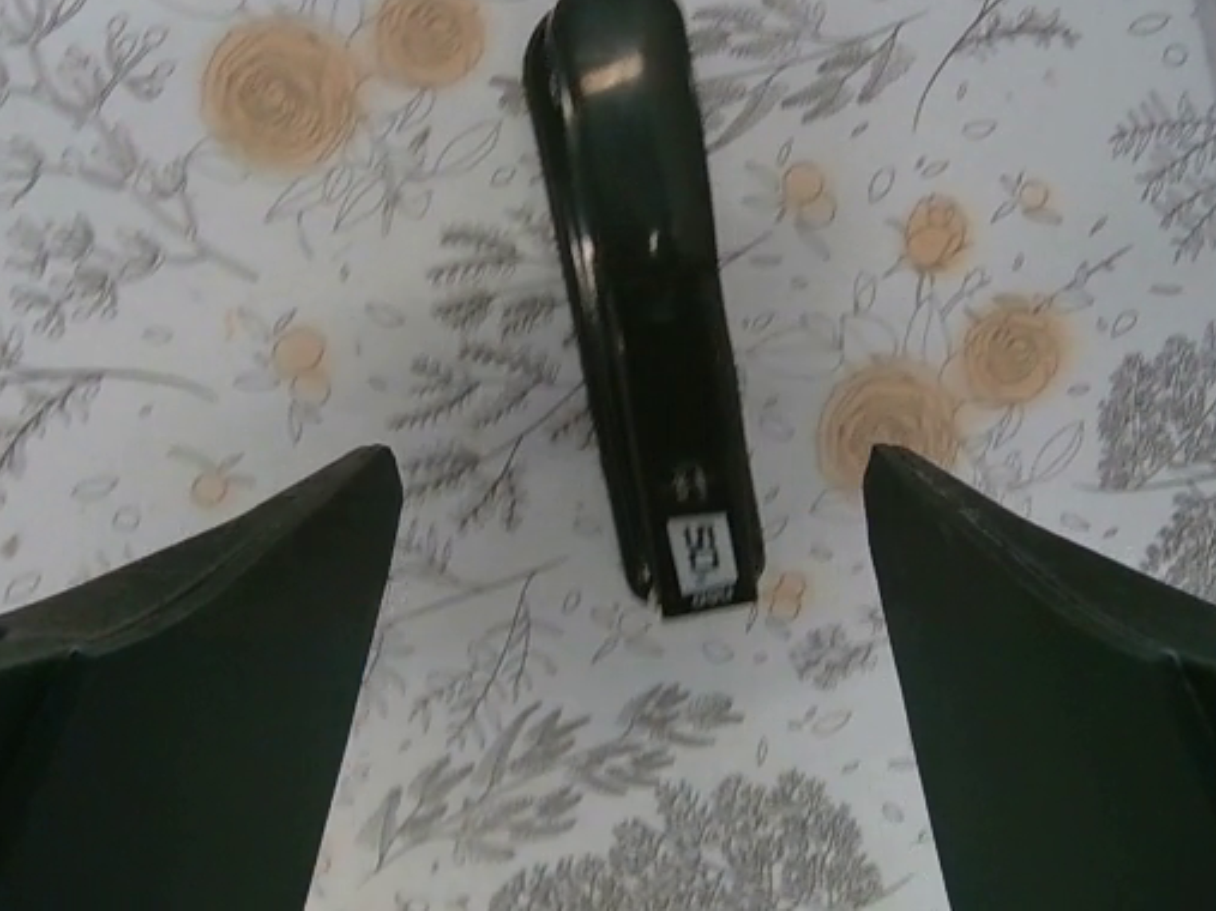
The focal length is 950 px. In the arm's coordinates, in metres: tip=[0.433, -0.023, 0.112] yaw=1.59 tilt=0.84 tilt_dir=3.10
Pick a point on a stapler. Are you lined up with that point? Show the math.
Stapler: pixel (608, 58)
Where the gripper would land if lowered straight down: (613, 425)
Offset right in the picture: about -0.003 m
Offset up in the picture: about 0.075 m
Picture right, in the arm's axes = (cos(yaw), sin(yaw)) = (cos(1.59), sin(1.59)) = (-0.019, 1.000)
Picture up, in the arm's axes = (-sin(yaw), cos(yaw)) = (-1.000, -0.019)
Move = offset right * picture right + offset up * picture up = -0.003 * (-0.019, 1.000) + 0.075 * (-1.000, -0.019) = (-0.075, -0.004) m
Target = tip + move = (0.433, -0.023) + (-0.075, -0.004) = (0.358, -0.027) m
Length of the move = sqrt((-0.075)^2 + (-0.004)^2) = 0.075 m
Lined up (within 0.02 m)? 0.075 >= 0.02, so no
